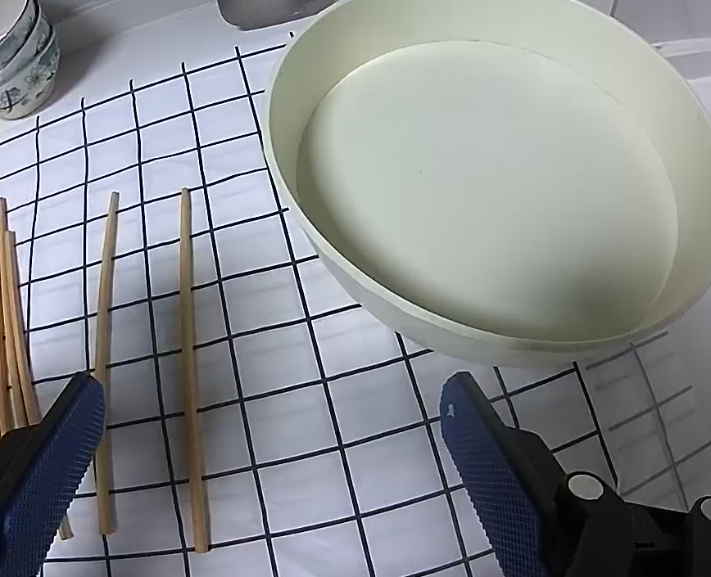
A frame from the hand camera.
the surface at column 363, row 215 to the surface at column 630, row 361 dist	7.3 inches
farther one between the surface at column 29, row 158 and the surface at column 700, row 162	the surface at column 29, row 158
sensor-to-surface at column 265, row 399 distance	10.6 inches
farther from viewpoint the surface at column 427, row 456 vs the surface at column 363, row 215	the surface at column 363, row 215
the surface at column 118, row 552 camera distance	9.0 inches
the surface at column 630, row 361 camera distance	10.7 inches
